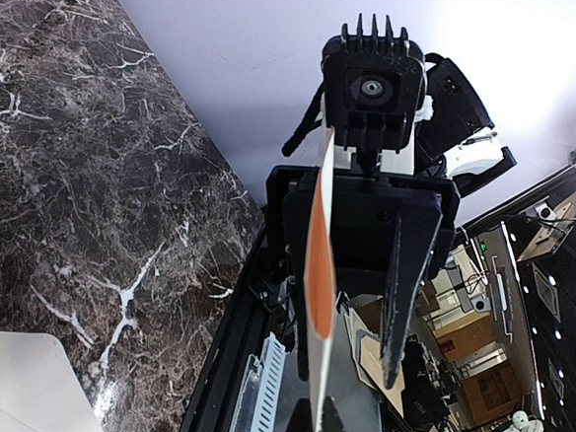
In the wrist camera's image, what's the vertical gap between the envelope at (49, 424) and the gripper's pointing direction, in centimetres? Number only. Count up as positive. -9.7
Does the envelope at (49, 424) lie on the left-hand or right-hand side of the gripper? left
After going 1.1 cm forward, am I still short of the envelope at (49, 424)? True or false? True
